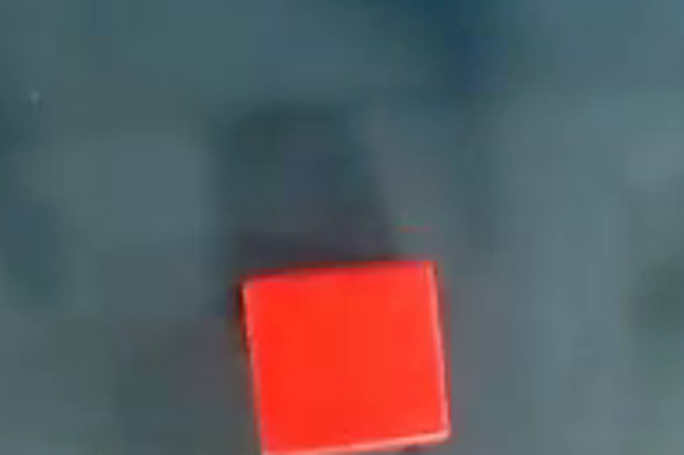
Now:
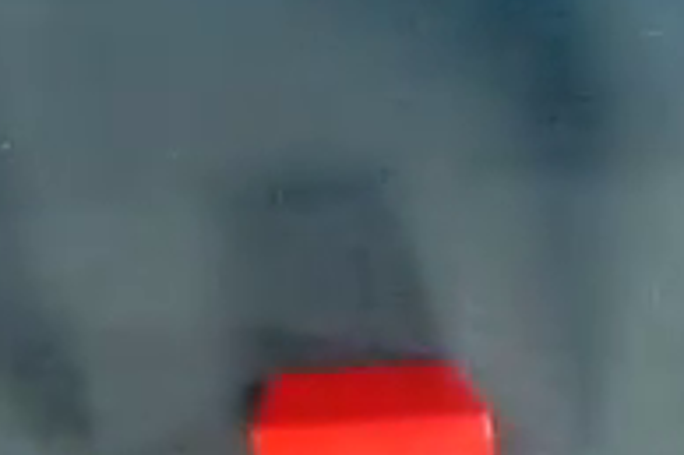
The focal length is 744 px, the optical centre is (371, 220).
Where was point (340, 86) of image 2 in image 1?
[307, 40]
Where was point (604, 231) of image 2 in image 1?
[529, 151]
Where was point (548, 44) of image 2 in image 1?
[473, 3]
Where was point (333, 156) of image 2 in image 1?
[303, 95]
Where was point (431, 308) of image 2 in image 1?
[388, 217]
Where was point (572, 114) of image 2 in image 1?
[496, 58]
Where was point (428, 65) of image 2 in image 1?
[377, 22]
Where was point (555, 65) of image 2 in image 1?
[480, 19]
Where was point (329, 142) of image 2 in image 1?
[299, 84]
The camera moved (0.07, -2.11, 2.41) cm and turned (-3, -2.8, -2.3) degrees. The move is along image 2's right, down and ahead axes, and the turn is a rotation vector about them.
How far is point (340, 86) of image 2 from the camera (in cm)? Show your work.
Same point in image 1: (307, 40)
Lens distortion: small
Without the rotation = (307, 40) rotated by (3, 2.8, 2.3) degrees = (351, -3)
Disparity in y = -3 - 86 = -89 px
Pixels from centre = -3 - 220 = -223 px
Depth = (focal length * move down - pixels from centre * move ahead) / disparity = (744 * (-2.11) - (-223) * 2.41) / (-89) = (-1569.84 - (-537.43)) / (-89) = -1032.41 / (-89) = 11.6 cm
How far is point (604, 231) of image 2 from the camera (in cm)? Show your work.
Same point in image 1: (529, 151)
Lens distortion: too large to triangulate
Depth by eye ≈ 11.5 cm
